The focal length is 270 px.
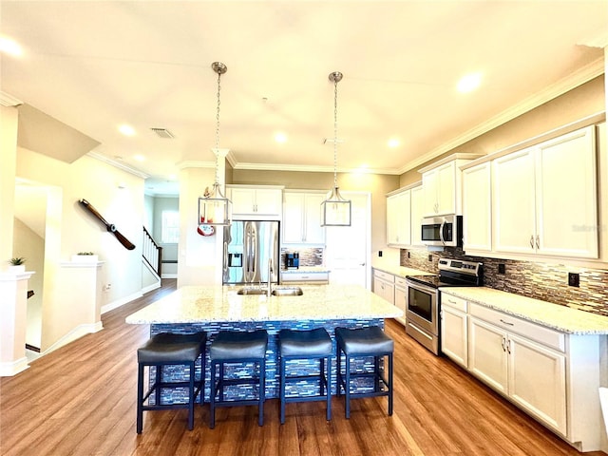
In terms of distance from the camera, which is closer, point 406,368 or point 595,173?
point 595,173

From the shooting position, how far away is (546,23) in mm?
1740

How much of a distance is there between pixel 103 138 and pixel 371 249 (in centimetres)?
486

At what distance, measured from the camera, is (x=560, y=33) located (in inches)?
72.2

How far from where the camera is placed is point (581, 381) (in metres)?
1.83

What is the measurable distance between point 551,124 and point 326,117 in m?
2.19

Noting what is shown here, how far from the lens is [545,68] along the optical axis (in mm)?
2213

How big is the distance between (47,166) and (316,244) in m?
4.21

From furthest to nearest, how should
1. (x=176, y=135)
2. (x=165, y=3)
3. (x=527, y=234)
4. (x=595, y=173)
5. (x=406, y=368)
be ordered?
(x=176, y=135) > (x=406, y=368) > (x=527, y=234) > (x=595, y=173) > (x=165, y=3)

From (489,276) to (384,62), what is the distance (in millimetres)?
2688

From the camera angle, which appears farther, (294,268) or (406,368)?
(294,268)

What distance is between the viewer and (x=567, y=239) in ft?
6.79

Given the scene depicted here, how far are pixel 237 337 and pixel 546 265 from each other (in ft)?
9.57

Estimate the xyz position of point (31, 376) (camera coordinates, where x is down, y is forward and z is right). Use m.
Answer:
(1.54, 2.78, -2.81)

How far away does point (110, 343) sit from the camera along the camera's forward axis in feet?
12.1

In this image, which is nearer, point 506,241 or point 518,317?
point 518,317

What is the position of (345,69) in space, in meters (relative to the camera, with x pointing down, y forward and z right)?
(-1.32, 2.25, 0.35)

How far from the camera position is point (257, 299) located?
99.3 inches

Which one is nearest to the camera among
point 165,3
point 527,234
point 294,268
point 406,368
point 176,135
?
point 165,3

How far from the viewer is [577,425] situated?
183 centimetres

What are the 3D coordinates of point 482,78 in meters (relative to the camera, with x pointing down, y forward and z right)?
(-1.31, 2.36, 1.56)

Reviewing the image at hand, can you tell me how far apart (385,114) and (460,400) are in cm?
298

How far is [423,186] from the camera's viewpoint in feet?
13.2
